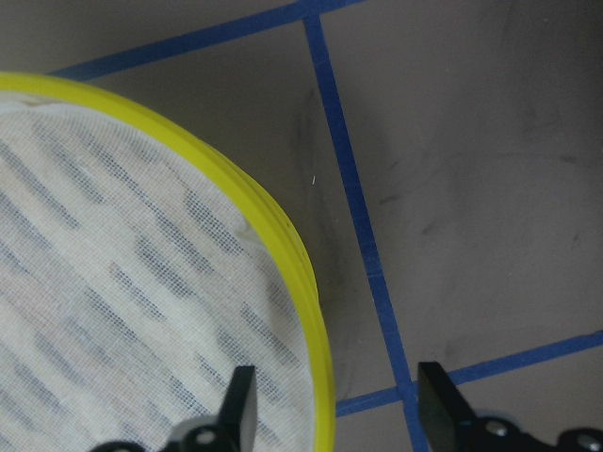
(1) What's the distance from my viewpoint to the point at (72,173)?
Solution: 16.9 centimetres
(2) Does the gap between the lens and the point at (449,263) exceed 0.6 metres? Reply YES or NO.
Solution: NO
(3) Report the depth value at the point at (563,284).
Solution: 26.9 centimetres
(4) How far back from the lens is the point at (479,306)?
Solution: 26.9 centimetres
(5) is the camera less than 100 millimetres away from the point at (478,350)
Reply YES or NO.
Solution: NO
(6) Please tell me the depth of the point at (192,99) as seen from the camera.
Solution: 25.3 centimetres
